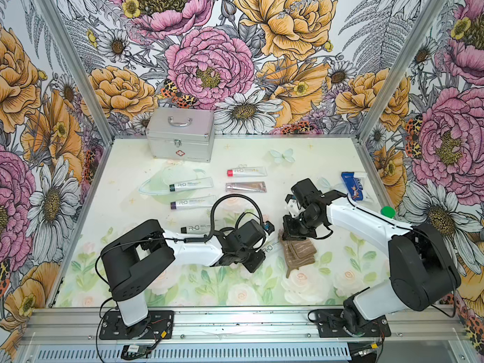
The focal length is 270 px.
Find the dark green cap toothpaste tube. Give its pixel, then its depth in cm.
(198, 183), 105.7 cm
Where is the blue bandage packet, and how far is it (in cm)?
(354, 185), 102.7 cm
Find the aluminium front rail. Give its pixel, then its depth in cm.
(201, 334), 74.4 cm
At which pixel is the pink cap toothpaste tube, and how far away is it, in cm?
(251, 171), 109.2 cm
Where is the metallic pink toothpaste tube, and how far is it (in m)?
(257, 186), 1.056 m
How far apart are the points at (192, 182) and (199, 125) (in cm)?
23.1
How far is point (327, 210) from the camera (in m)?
0.63
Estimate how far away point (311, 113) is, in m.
1.18
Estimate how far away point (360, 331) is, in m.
0.69
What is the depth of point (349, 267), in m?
0.87
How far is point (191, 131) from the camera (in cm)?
104.6
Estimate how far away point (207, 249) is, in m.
0.59
